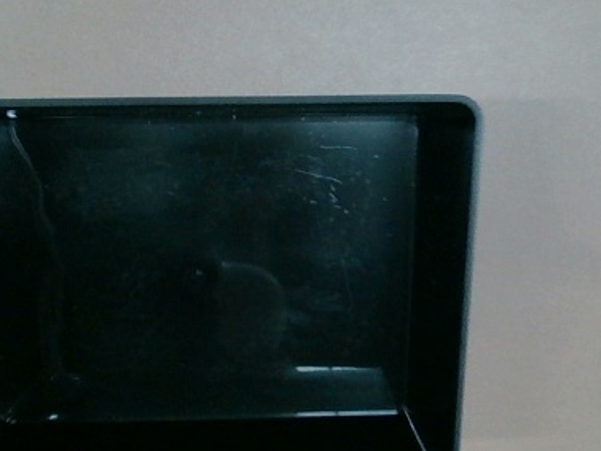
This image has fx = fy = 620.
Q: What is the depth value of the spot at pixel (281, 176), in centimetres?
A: 41.9 centimeters.
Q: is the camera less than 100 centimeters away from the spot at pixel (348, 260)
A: Yep.
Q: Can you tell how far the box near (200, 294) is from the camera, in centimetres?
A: 43.3 centimeters.
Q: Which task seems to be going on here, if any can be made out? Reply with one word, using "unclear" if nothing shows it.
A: Unclear
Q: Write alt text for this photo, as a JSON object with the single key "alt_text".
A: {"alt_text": "A scuffed black rectangular tray with a rounded corner, resting on a plain pale surface."}
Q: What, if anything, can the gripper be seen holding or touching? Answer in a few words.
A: Nothing visible
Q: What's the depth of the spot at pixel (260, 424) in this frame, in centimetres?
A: 44.7 centimeters.
